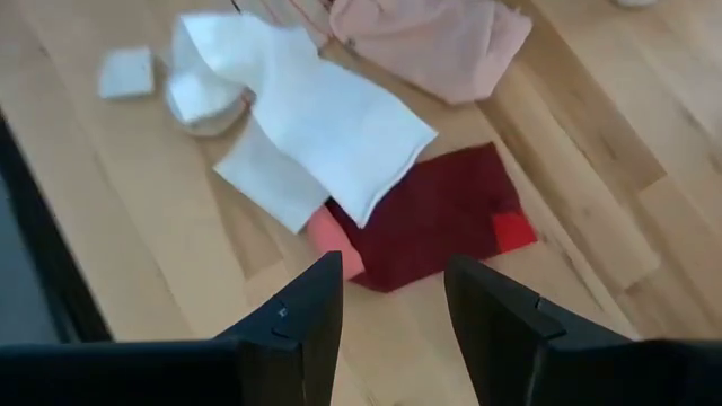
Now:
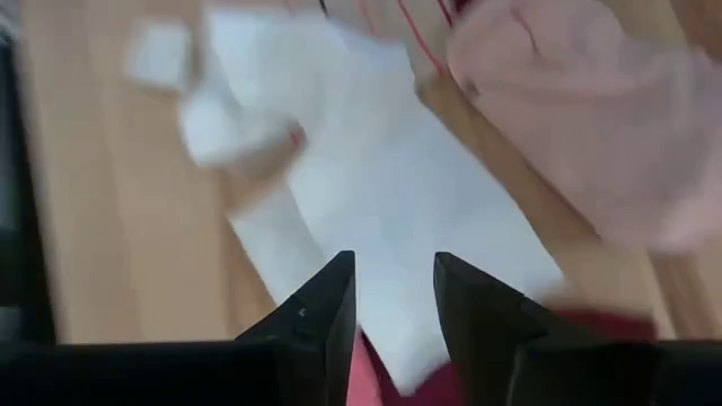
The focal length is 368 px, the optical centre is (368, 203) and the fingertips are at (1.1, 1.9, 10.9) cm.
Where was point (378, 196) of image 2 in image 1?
[313, 117]
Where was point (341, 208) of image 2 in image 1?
[291, 129]
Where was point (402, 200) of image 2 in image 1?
[328, 115]
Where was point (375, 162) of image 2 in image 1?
[305, 98]
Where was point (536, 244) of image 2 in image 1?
[415, 119]
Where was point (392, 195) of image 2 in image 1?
[321, 114]
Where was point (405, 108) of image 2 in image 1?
[313, 63]
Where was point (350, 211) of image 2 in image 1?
[298, 129]
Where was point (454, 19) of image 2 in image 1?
[328, 5]
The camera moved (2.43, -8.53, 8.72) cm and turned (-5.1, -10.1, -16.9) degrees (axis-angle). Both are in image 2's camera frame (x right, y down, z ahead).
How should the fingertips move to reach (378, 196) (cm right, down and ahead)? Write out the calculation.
In image 1: (313, 117)
Lens distortion: small
Corrected for the turn = (313, 117) rotated by (5.1, 10.1, 16.9) degrees = (410, 79)
Shift in y = 79 - 196 = -117 px
Pixels from centre = 79 - 203 = -124 px
Depth = (focal length × move down - pixels from centre × move ahead) / shift = (368 × (-8.53) - (-124) × 8.72) / (-117) = (-3139.04 - (-1081.28)) / (-117) = -2057.76 / (-117) = 17.6 cm
Right of the camera = (x - centre x) × depth / focal length = (378 - 368) × 17.6 / 368 = 0.5 cm
Down from the camera = (y - centre y) × depth / focal length = (196 - 203) × 17.6 / 368 = -0.3 cm
From the fingertips = (right, down, depth) - fingertips = (0.5, -0.3, 17.6) - (1.1, 1.9, 10.9) = (-0.6, -2.2, 6.7) cm
Between the fingers? no
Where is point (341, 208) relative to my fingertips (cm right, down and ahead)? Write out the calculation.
In image 1: (291, 129)
Lens distortion: small
Corrected for the turn = (291, 129) rotated by (5.1, 10.1, 16.9) degrees = (385, 86)
Shift in y = 86 - 208 = -122 px
Pixels from centre = 86 - 203 = -117 px
Depth = (focal length × move down - pixels from centre × move ahead) / shift = (368 × (-8.53) - (-117) × 8.72) / (-122) = (-3139.04 - (-1020.24)) / (-122) = -2118.8 / (-122) = 17.4 cm
Right of the camera = (x - centre x) × depth / focal length = (341 - 368) × 17.4 / 368 = -1.3 cm
Down from the camera = (y - centre y) × depth / focal length = (208 - 203) × 17.4 / 368 = 0.2 cm
From the fingertips = (right, down, depth) - fingertips = (-1.3, 0.2, 17.4) - (1.1, 1.9, 10.9) = (-2.4, -1.7, 6.5) cm
Between the fingers? no
